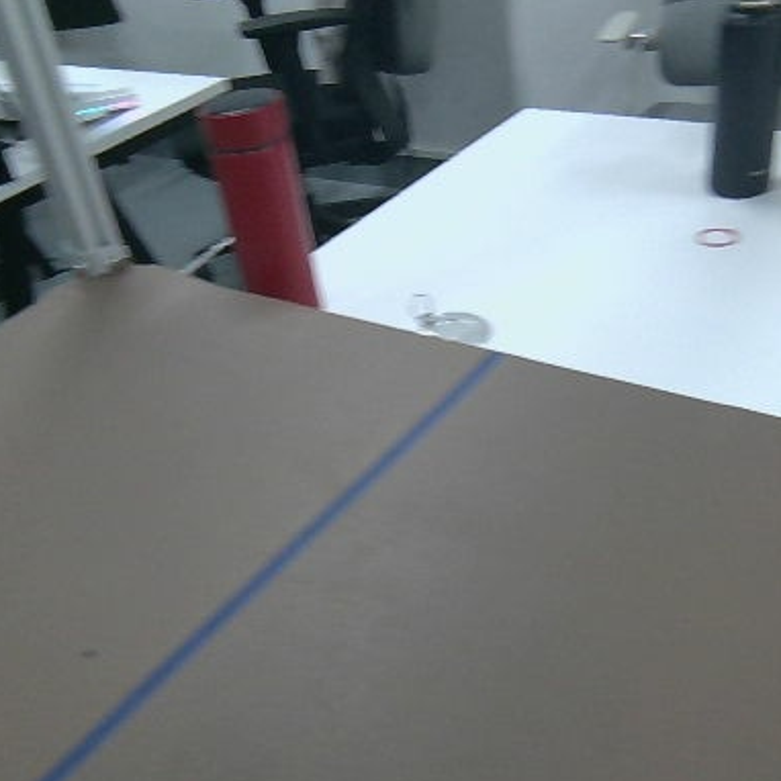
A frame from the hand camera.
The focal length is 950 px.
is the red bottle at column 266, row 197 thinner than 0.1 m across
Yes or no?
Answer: yes
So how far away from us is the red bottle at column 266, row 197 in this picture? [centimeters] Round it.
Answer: approx. 71 cm
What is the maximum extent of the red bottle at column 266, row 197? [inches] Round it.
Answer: approx. 6 in
